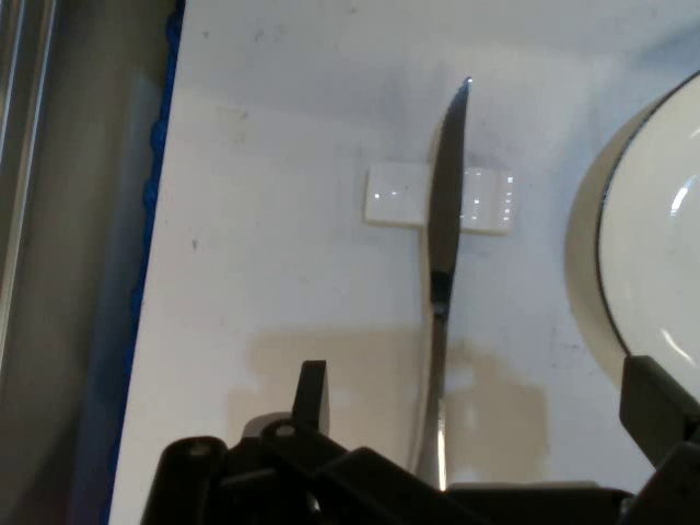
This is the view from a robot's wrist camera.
Prompt: How far is the surface at (x=237, y=370) from where the picture was taken (centimetres)? Round it.
Response: 37 cm

Prompt: how far away is the surface at (x=590, y=184) from the camera in this shot
Measure in centimetres. Round it.
Response: 33 cm

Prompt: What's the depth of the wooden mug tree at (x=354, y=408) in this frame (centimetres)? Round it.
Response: I don't see a wooden mug tree.

Prompt: Where in the image can you see a knife?
Response: (x=442, y=235)

